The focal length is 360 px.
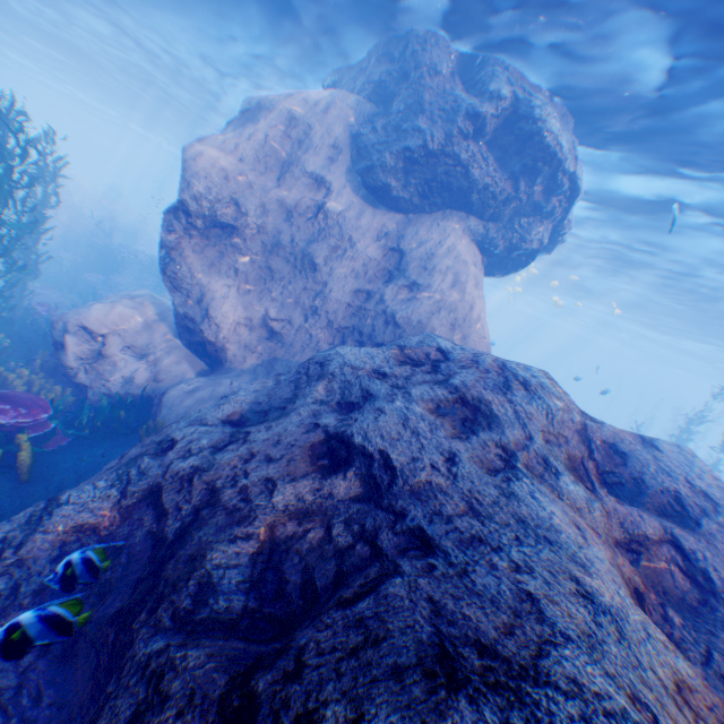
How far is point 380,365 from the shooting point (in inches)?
247

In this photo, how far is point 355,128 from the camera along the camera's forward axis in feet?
34.6

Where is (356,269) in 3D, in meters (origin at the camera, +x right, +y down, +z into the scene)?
(-0.14, -2.53, 9.92)

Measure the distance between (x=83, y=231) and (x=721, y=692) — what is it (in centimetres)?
2918

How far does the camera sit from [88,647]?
347 cm

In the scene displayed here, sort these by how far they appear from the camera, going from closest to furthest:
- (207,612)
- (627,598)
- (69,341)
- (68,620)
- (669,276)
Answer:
1. (68,620)
2. (627,598)
3. (207,612)
4. (69,341)
5. (669,276)

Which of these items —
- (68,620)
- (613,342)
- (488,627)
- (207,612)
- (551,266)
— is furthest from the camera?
(613,342)

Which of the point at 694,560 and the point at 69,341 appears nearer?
the point at 694,560

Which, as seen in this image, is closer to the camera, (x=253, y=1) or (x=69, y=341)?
(x=69, y=341)

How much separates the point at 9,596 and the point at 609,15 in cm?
1352

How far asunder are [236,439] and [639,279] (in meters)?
26.7

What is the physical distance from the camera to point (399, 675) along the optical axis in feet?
6.70

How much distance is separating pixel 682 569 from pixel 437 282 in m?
7.26

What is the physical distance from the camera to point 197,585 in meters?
3.30

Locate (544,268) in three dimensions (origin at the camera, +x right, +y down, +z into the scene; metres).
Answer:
(14.90, -7.61, 29.53)

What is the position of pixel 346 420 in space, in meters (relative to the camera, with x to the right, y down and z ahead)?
(-0.22, 0.83, 5.16)

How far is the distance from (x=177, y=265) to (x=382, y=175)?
5.81 meters

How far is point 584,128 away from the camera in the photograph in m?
11.1

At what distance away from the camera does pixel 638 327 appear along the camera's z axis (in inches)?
1465

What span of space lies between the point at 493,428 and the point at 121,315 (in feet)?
28.7

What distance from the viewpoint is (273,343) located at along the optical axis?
961 centimetres

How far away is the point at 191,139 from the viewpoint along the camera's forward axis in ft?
121

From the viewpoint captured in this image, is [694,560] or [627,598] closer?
[627,598]
